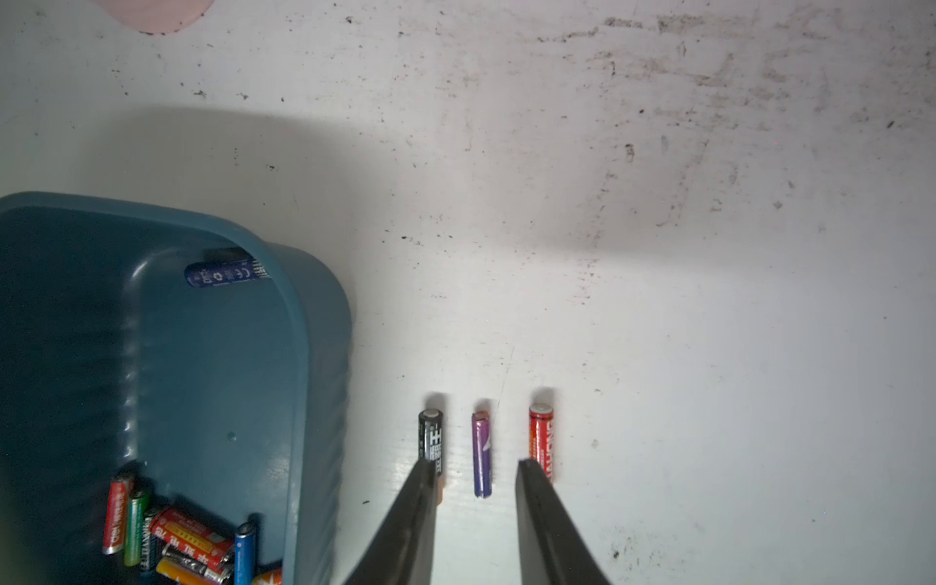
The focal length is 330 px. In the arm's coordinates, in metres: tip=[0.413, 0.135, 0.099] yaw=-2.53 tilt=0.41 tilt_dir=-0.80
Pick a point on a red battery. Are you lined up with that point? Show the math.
Red battery: pixel (122, 484)
Where the gripper would land: (482, 375)
Error right in the picture ≈ -0.217 m
Error up in the picture ≈ -0.066 m
Picture right, in the arm's axes = (cos(yaw), sin(yaw)) = (cos(-2.53), sin(-2.53)) = (-0.819, -0.574)
Picture up, in the arm's axes = (-sin(yaw), cos(yaw)) = (0.574, -0.819)
Move = error right × picture right + error up × picture up = -0.217 × (-0.819, -0.574) + (-0.066) × (0.574, -0.819) = (0.140, 0.179) m
Target = tip + move = (0.413, 0.135) + (0.140, 0.179) = (0.553, 0.314) m
Distance to move = √(0.140² + 0.179²) = 0.227 m
Lined up (within 0.02 m)? 0.227 ≥ 0.02, so no
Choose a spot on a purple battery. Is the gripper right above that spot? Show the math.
Purple battery: pixel (479, 419)
Where the gripper would land: (482, 375)
Error right in the picture ≈ -0.001 m
Error up in the picture ≈ -0.021 m
Picture right, in the arm's axes = (cos(yaw), sin(yaw)) = (cos(-2.53), sin(-2.53)) = (-0.819, -0.574)
Picture up, in the arm's axes = (-sin(yaw), cos(yaw)) = (0.574, -0.819)
Move = error right × picture right + error up × picture up = -0.001 × (-0.819, -0.574) + (-0.021) × (0.574, -0.819) = (-0.011, 0.018) m
Target = tip + move = (0.413, 0.135) + (-0.011, 0.018) = (0.402, 0.153) m
Distance to move = √((-0.011)² + 0.018²) = 0.021 m
Lined up (within 0.02 m)? 0.021 ≥ 0.02, so no
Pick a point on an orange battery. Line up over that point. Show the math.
Orange battery: pixel (167, 567)
Where the gripper would land: (482, 375)
Error right in the picture ≈ -0.190 m
Error up in the picture ≈ -0.113 m
Picture right, in the arm's axes = (cos(yaw), sin(yaw)) = (cos(-2.53), sin(-2.53)) = (-0.819, -0.574)
Picture up, in the arm's axes = (-sin(yaw), cos(yaw)) = (0.574, -0.819)
Move = error right × picture right + error up × picture up = -0.190 × (-0.819, -0.574) + (-0.113) × (0.574, -0.819) = (0.091, 0.202) m
Target = tip + move = (0.413, 0.135) + (0.091, 0.202) = (0.504, 0.337) m
Distance to move = √(0.091² + 0.202²) = 0.222 m
Lined up already (within 0.02 m)? 0.222 ≥ 0.02, so no
